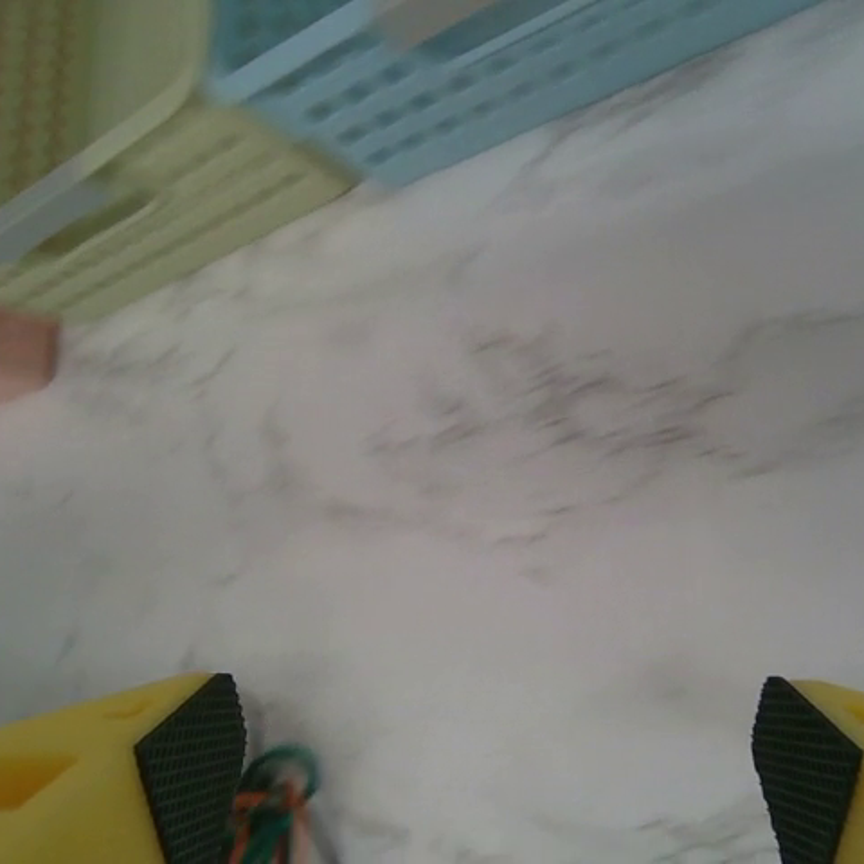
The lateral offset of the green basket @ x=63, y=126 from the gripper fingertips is 25 cm to the left.
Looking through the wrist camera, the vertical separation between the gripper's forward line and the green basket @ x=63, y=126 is 6 cm up.
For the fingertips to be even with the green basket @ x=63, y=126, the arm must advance 36 cm.
